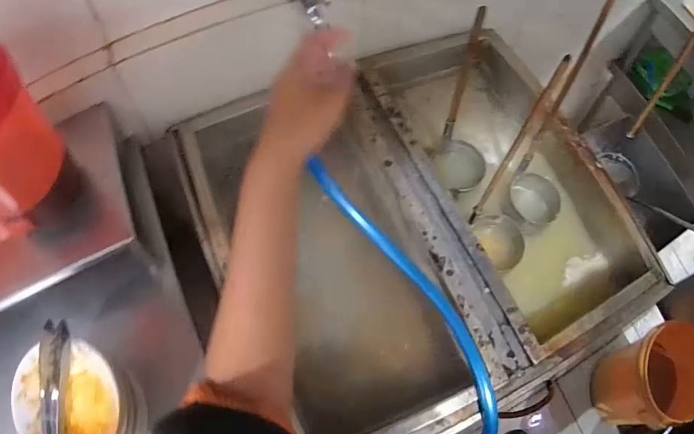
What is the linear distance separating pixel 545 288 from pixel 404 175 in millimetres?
306

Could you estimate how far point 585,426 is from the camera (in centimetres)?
127.1

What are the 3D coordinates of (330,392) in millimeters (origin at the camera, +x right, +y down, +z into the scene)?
(-26, 279, 703)

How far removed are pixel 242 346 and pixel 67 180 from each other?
388 mm

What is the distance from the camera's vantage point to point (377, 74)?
767mm

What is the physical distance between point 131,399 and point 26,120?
1.079 ft

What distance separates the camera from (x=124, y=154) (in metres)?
0.675

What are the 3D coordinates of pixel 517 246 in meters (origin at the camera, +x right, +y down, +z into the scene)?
(0.275, 0.045, 0.713)

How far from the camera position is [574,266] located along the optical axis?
2.395 ft

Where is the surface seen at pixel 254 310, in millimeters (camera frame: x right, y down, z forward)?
(-70, 71, 345)

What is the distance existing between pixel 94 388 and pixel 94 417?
0.036 meters

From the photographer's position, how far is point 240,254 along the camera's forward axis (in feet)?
1.174

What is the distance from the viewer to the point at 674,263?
1.563 metres

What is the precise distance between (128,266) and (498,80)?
0.736m

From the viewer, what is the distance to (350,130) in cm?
74.3

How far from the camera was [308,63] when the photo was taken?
367mm

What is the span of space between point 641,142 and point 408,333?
81.7 centimetres

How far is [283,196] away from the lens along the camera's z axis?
0.348 m
